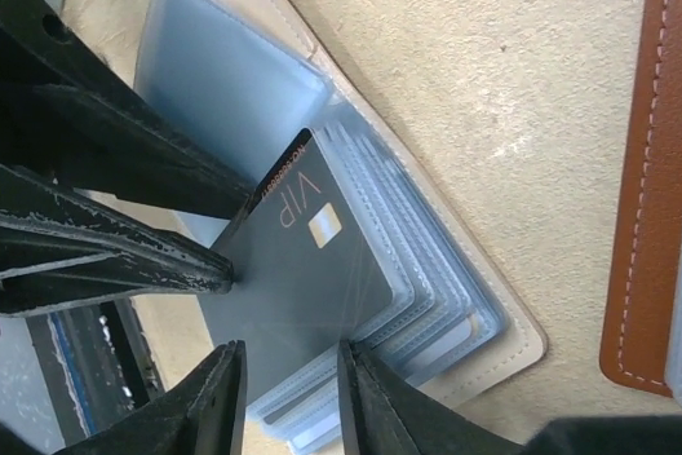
> Would pushing the dark grey card located at (311,290) to the right, as seen from the camera, move it toward the brown wallet?
Yes
> If the gripper always grabs whichever remaining object is closest to the camera, would it grab the brown wallet earlier than the dark grey card located at (311,290)?
Yes
> To drag the brown wallet away from the centre of the photo, which way should it be pulled, left or right?
Right
> If a waterline drawn on the image rose steadily from its bottom edge, which of the brown wallet or the dark grey card located at (311,290) would it reach last?
The brown wallet
> Moving straight at a fixed speed, which of the dark grey card located at (311,290) or the brown wallet would take the camera more seconds to touch?
The dark grey card
